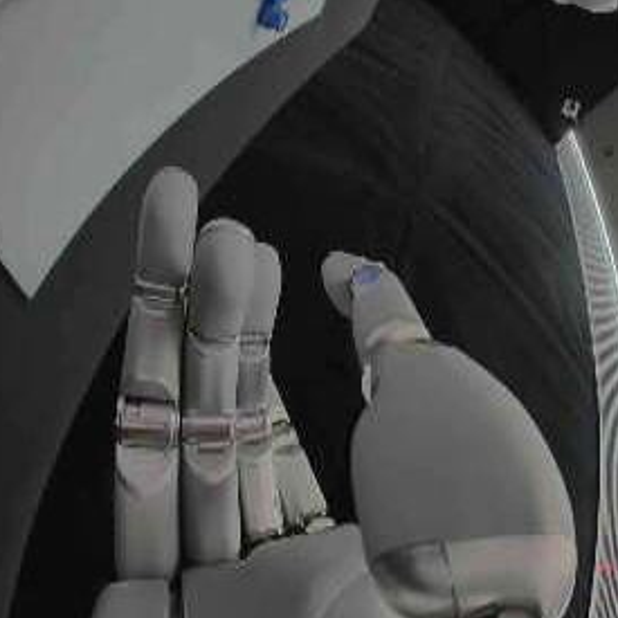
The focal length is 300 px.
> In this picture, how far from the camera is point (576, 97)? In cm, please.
185.2 centimeters
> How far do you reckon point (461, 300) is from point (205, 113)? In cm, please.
89.4 centimeters
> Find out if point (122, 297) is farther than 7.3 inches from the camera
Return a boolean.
True
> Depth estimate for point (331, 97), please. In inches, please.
37.0 inches
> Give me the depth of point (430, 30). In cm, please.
157.1 centimeters
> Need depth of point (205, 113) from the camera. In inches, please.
9.1 inches
